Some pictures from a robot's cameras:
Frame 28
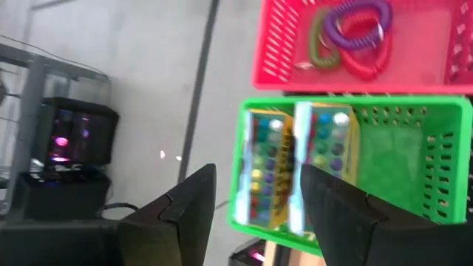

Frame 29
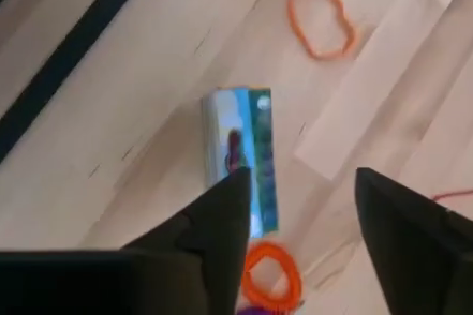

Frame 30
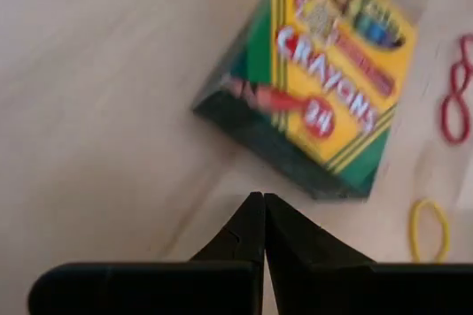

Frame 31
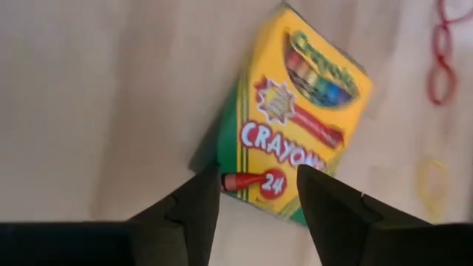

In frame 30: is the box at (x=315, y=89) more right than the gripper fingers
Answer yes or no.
Yes
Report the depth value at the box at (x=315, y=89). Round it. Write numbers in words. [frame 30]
Ten centimetres
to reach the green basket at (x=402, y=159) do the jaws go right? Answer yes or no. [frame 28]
Yes
